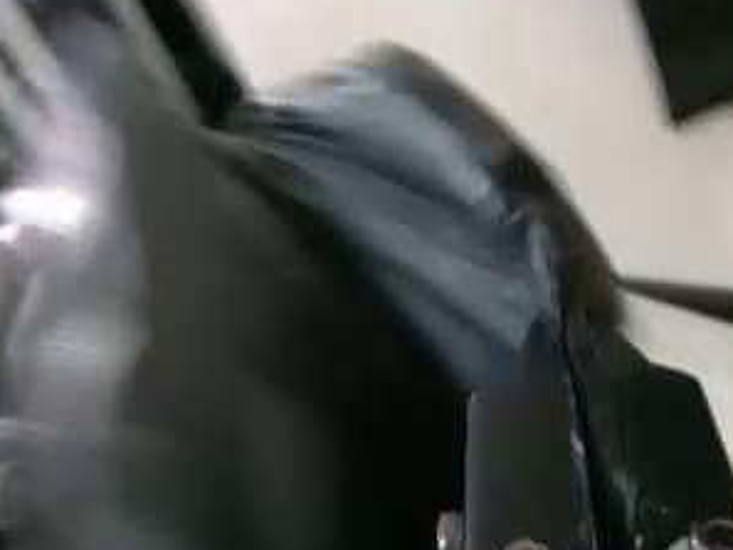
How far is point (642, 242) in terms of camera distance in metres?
0.648

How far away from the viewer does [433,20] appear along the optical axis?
69.1 centimetres

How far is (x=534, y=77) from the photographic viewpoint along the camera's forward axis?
2.087 feet

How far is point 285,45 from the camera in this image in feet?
2.929

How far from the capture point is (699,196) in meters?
0.576

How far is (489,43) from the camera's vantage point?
65.4 centimetres

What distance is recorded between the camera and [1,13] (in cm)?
133.5

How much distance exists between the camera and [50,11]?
136.8 cm
